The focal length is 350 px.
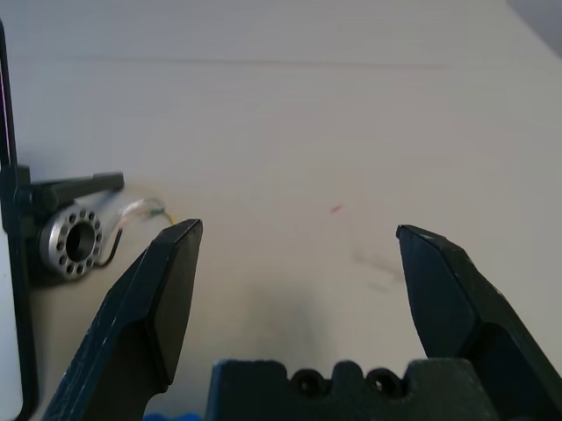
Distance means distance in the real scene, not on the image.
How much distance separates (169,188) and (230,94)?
117 millimetres

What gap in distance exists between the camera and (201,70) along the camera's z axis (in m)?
0.328

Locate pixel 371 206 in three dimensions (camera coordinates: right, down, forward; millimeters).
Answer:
(61, -2, 224)

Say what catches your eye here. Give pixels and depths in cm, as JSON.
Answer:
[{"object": "silver side knob", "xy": [75, 241], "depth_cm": 18.3}]

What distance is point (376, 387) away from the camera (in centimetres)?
6.5

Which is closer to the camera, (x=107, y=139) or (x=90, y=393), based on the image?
(x=90, y=393)

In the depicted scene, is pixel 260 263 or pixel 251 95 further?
pixel 251 95

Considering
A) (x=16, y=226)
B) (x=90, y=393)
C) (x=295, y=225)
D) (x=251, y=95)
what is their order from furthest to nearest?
(x=251, y=95), (x=295, y=225), (x=16, y=226), (x=90, y=393)

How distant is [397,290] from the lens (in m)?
0.187

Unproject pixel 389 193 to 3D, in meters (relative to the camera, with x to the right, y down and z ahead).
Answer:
(0.076, -0.011, 0.231)

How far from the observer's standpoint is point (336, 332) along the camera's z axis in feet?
0.575

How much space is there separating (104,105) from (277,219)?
0.189 metres

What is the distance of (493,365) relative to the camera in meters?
0.077

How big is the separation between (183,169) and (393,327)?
16.9 centimetres

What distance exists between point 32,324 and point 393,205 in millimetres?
218

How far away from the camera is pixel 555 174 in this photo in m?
0.236

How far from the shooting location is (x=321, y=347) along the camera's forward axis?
0.171m

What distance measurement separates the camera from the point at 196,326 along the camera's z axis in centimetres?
18.2
